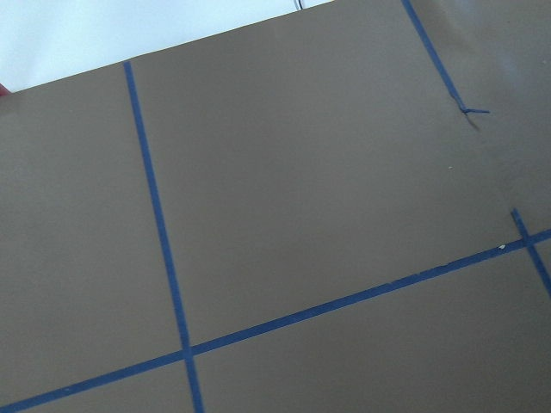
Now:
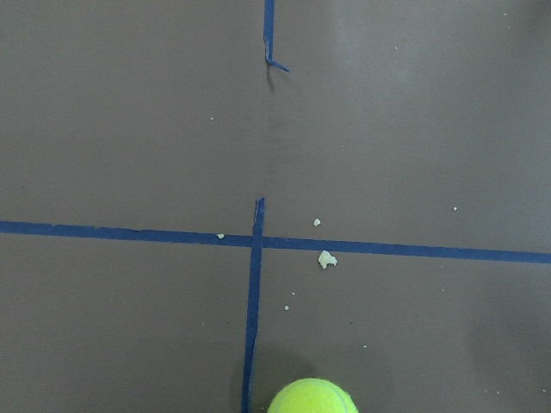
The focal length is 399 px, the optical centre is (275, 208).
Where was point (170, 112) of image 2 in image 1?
[420, 174]
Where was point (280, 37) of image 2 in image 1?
[462, 90]
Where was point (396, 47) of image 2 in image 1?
[544, 62]
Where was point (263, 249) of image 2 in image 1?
[535, 245]
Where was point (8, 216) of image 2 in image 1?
[357, 288]
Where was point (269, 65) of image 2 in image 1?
[466, 113]
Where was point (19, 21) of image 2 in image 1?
[288, 154]
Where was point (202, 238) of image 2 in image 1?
[491, 253]
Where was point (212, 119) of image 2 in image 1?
[450, 167]
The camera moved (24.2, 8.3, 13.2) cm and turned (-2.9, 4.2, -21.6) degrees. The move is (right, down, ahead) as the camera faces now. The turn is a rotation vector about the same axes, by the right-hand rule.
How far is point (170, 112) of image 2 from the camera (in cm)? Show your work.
Match in image 1: (420, 174)
Lens distortion: small
Without the rotation = (420, 174) rotated by (2.9, -4.2, 21.6) degrees = (395, 204)
Parallax in x = 395 - 170 = 225 px
Pixels from centre = 395 - 275 = 120 px
Depth = (focal length * move right - pixels from centre * move ahead) / parallax = (399 * 24.2 - 120 * 13.2) / 225 = (9655.8 - 1584) / 225 = 8071.8 / 225 = 35.9 cm
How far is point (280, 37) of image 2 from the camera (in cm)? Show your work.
Match in image 1: (462, 90)
Lens distortion: small
Without the rotation = (462, 90) rotated by (2.9, -4.2, 21.6) degrees = (463, 143)
Parallax in x = 463 - 280 = 183 px
Pixels from centre = 463 - 275 = 188 px
Depth = (focal length * move right - pixels from centre * move ahead) / parallax = (399 * 24.2 - 188 * 13.2) / 183 = (9655.8 - 2481.6) / 183 = 7174.2 / 183 = 39.2 cm
